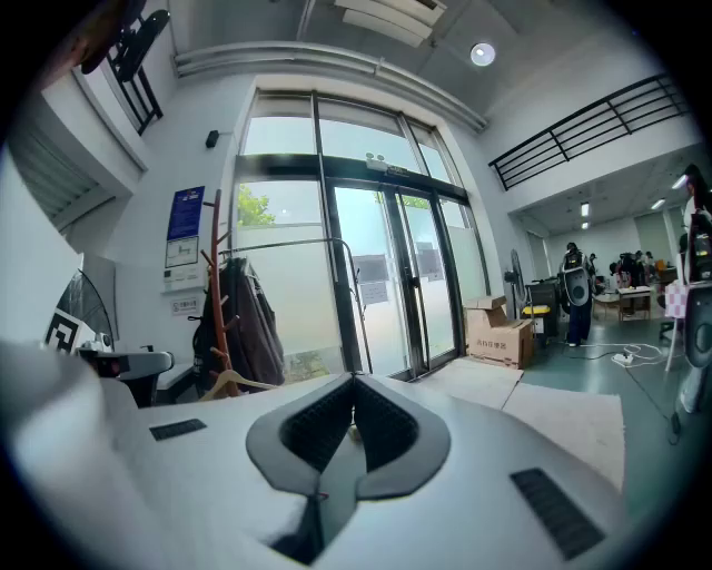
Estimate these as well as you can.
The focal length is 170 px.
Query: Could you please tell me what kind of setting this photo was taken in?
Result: An indoor workspace near an entrance
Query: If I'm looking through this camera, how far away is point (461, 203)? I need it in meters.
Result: ~2.54 metres
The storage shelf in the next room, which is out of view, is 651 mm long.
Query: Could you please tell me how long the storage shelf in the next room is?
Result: The storage shelf in the next room is 651 mm long.
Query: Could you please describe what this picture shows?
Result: A wide-angle view past a gripper shows a bright room with tall glass doors, clothing hanging on the left, cardboard boxes by the doors, and a work area with equipment on the right.
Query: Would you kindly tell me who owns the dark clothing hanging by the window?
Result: The photo can't show who owns it.
